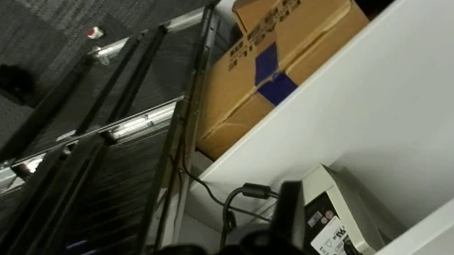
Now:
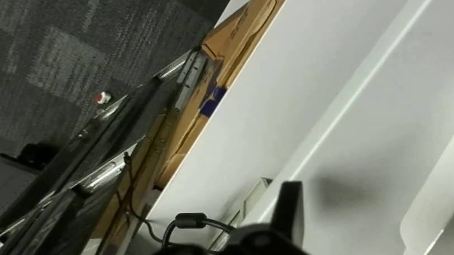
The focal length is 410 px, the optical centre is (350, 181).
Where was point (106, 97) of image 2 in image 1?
[99, 33]
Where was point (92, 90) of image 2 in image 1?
[84, 22]
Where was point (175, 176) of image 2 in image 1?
[233, 148]
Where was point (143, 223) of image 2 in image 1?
[198, 183]
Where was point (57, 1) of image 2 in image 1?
out of view
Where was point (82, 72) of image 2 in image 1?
[77, 2]
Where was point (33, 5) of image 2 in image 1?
out of view
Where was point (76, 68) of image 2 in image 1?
out of view
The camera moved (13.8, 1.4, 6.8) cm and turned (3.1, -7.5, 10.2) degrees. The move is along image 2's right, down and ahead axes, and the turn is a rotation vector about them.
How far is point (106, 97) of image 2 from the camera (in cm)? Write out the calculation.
Match in image 1: (99, 33)
Lens distortion: small
With the camera's turn undone = (99, 33) rotated by (-3.1, 7.5, -10.2) degrees = (152, 105)
Shift in x = 152 - 106 = 46 px
Pixels from centre = 152 - 350 = -198 px
Depth = (focal length * move right - pixels from centre * move ahead) / shift = (410 * 13.8 - (-198) * 6.8) / 46 = (5658 - (-1346.4)) / 46 = 7004.4 / 46 = 152.3 cm
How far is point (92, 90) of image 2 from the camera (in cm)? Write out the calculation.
Match in image 1: (84, 22)
Lens distortion: small
With the camera's turn undone = (84, 22) rotated by (-3.1, 7.5, -10.2) degrees = (139, 98)
Shift in x = 139 - 92 = 47 px
Pixels from centre = 139 - 350 = -211 px
Depth = (focal length * move right - pixels from centre * move ahead) / shift = (410 * 13.8 - (-211) * 6.8) / 47 = (5658 - (-1434.8)) / 47 = 7092.8 / 47 = 150.9 cm
